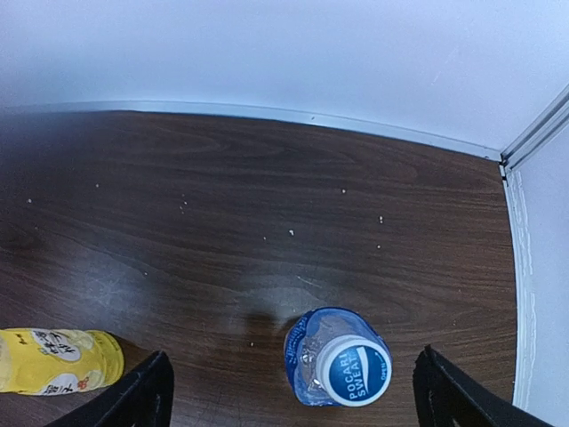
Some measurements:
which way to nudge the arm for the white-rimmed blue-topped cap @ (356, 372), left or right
right
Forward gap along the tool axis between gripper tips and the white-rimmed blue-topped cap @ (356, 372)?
1.1 centimeters
